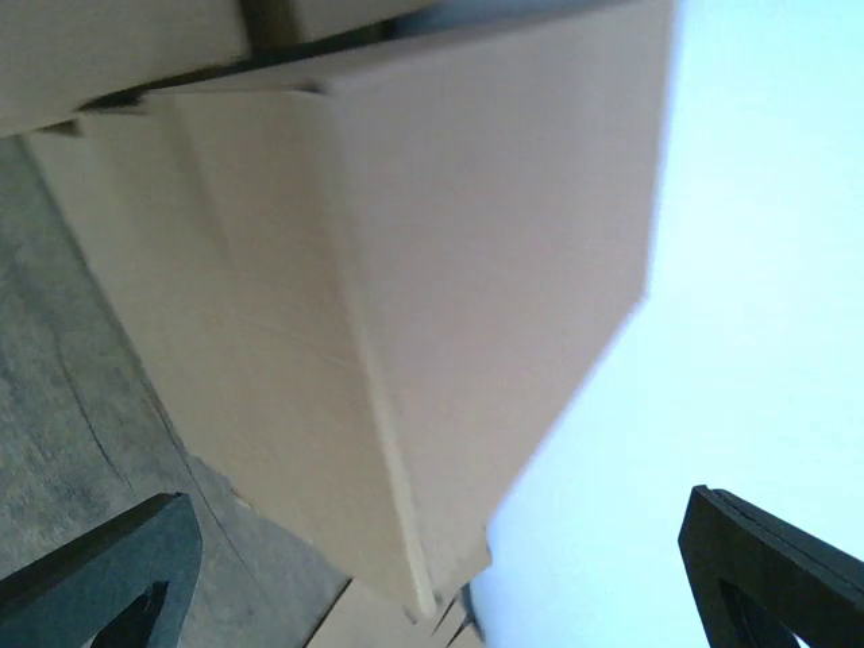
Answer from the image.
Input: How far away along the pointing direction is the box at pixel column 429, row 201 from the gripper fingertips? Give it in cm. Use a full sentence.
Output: Counting only the direction the gripper points, the box at pixel column 429, row 201 is ahead of the jaw tips by 6.8 cm.
